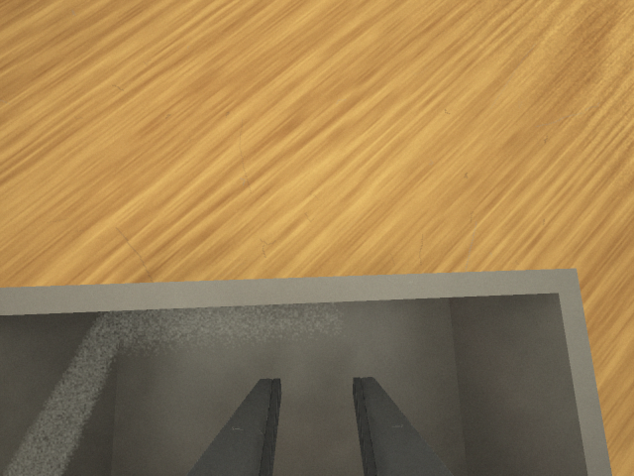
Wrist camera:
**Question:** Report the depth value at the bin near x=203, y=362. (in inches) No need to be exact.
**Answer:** 4

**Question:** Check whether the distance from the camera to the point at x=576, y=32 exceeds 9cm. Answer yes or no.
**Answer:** Yes.

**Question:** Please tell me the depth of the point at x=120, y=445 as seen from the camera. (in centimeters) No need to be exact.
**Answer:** 11

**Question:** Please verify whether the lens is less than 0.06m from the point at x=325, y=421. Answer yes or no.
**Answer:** No.

